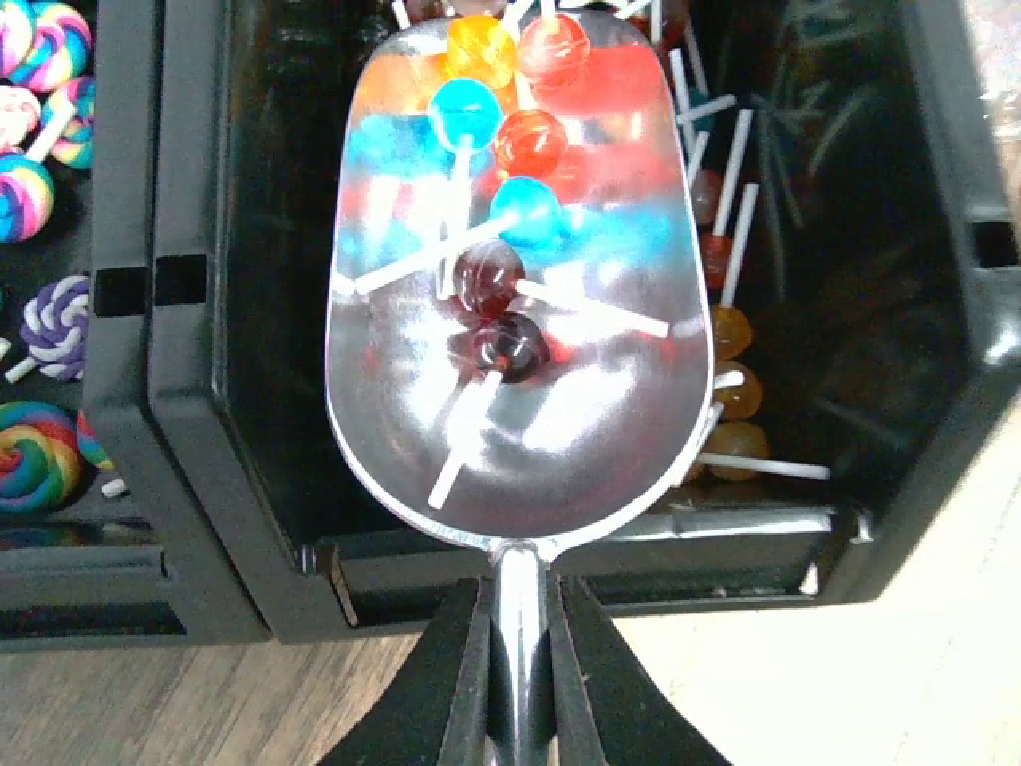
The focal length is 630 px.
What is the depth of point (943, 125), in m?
0.09
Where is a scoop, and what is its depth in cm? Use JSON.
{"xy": [576, 447], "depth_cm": 9.3}
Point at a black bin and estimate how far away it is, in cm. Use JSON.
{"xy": [881, 294], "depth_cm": 10.4}
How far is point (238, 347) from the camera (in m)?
0.09
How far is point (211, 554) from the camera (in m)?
0.10
